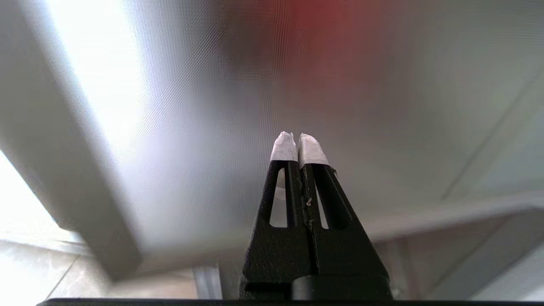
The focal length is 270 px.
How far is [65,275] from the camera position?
114.3cm

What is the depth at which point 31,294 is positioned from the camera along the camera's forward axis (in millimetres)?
1080

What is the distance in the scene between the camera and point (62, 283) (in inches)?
44.09

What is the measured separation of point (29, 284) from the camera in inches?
43.62
